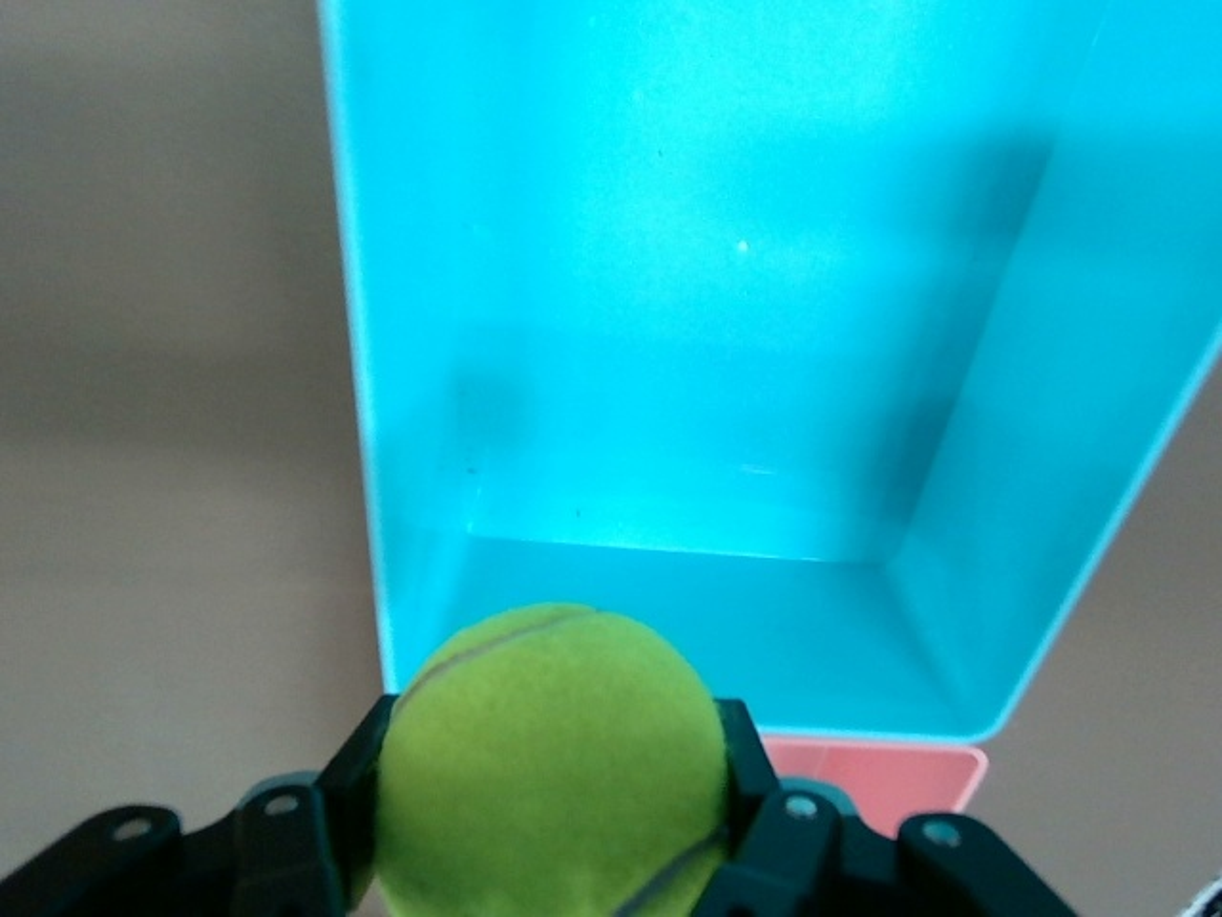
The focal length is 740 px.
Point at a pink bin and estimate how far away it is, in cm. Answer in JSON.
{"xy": [892, 782], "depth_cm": 36.6}
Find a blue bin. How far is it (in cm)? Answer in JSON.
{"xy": [787, 329], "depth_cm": 30.7}
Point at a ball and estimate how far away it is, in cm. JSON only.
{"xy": [554, 759], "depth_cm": 11.4}
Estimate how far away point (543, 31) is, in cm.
24.6
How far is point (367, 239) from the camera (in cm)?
18.8
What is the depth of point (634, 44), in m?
0.249
